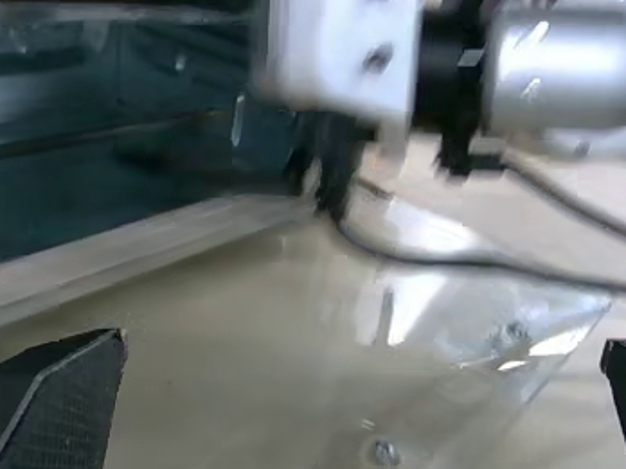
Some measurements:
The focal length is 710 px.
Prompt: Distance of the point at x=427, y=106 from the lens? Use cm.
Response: about 23.7 cm

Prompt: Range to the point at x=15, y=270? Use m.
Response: about 0.245 m

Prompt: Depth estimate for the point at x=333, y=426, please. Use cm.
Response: about 26.6 cm

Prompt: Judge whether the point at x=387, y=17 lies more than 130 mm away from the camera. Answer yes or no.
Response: yes

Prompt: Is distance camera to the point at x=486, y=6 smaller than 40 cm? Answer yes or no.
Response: yes

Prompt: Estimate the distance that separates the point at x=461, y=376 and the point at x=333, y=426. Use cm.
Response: about 7.3 cm

